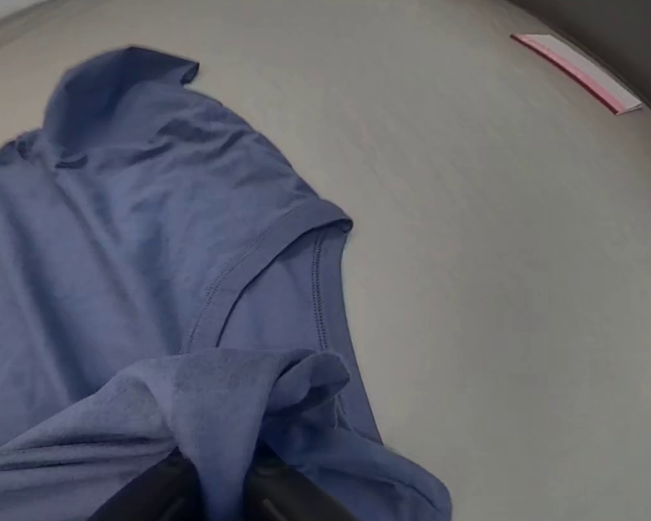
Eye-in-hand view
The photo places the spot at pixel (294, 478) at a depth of 8.0 cm.
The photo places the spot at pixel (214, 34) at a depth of 39.5 cm.
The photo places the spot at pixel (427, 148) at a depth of 27.5 cm.
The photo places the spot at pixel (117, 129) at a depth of 26.5 cm.
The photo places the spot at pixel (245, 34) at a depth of 39.2 cm.
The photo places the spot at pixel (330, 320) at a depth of 18.6 cm.
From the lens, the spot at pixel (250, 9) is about 45.5 cm away.
